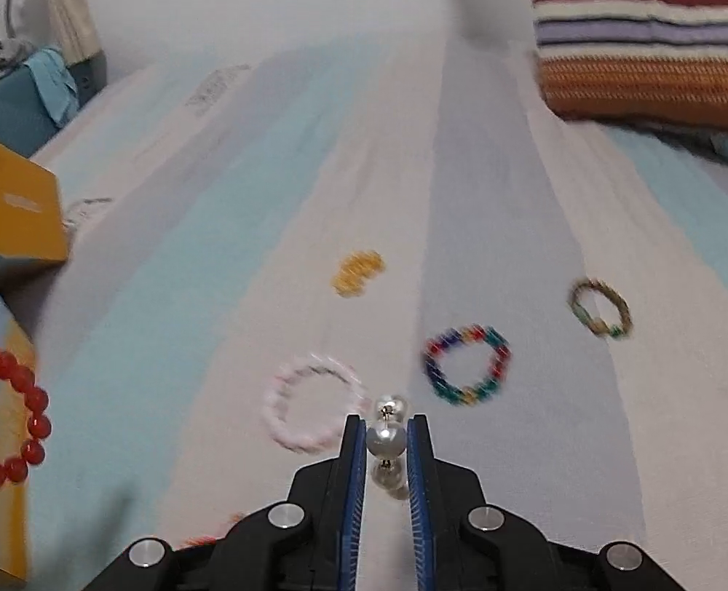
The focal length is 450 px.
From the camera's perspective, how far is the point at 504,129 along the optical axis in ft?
2.131

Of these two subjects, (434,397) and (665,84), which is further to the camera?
(665,84)

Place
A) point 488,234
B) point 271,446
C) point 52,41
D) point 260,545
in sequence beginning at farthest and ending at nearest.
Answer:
1. point 52,41
2. point 488,234
3. point 271,446
4. point 260,545

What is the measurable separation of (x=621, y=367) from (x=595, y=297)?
76mm

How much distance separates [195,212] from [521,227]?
385 mm

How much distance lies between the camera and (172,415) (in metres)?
0.296

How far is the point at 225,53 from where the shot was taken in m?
1.121

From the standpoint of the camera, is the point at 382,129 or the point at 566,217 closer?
the point at 566,217

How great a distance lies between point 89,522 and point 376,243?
345 mm

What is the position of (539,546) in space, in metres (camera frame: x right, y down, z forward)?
(0.029, 0.043, 0.063)

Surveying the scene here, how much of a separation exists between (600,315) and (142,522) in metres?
0.371

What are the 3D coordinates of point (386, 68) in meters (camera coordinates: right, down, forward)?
(0.043, -0.502, 0.898)

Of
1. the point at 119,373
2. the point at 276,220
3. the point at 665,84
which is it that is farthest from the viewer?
the point at 665,84

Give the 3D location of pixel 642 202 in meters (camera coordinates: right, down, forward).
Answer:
(0.339, -0.119, 0.466)

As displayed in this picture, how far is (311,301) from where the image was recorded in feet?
1.229

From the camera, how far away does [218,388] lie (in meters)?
0.311

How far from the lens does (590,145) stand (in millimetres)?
606

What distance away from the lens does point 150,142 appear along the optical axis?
2.583 ft

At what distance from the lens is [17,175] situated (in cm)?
36.9

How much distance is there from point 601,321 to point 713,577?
216 mm

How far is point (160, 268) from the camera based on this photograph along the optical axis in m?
0.440

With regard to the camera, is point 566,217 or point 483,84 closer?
point 566,217

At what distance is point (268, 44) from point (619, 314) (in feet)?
3.798
